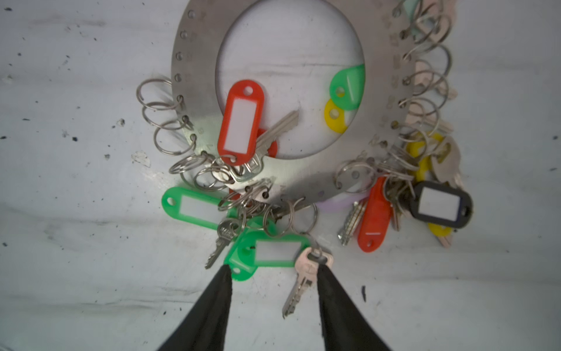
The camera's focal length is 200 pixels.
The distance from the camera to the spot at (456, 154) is 119 millimeters.
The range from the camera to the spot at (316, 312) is 139 millimeters.
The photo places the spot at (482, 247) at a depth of 130 millimeters.
